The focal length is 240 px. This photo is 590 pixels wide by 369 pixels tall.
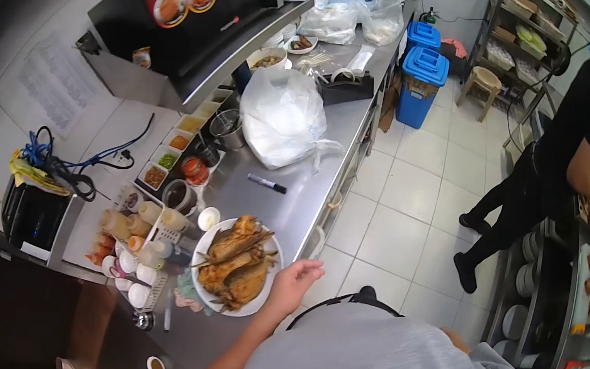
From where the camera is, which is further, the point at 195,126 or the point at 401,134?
the point at 401,134

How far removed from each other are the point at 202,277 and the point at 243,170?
0.36 meters

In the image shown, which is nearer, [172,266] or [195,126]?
[172,266]

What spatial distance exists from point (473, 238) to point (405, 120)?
1055 millimetres

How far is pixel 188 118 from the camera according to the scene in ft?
2.62

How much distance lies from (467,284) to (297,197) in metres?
1.33

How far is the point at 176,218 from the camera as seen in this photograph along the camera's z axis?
564mm

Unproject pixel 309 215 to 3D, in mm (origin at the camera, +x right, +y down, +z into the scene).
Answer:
(40, 85, 650)

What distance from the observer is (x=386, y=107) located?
1.84 metres

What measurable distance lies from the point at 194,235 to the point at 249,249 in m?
0.20

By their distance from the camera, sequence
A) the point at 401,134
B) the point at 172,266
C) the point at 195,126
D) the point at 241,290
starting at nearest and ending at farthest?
the point at 241,290 < the point at 172,266 < the point at 195,126 < the point at 401,134

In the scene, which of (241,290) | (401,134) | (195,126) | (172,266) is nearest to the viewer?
(241,290)

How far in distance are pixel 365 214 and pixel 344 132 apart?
81.0cm

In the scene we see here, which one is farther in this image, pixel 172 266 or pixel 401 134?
pixel 401 134

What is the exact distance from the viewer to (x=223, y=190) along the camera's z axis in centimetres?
74.2

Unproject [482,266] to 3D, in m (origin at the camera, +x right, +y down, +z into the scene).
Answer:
(1.215, 0.505, 1.110)

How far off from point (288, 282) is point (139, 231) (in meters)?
0.43

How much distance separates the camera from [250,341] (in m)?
0.32

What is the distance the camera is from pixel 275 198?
0.68 metres

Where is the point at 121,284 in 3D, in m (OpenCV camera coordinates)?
(-0.562, 0.302, 0.554)

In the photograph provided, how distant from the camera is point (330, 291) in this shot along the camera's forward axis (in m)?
1.30

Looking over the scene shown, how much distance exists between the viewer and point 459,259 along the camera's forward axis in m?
1.20

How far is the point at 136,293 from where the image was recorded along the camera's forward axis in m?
0.54
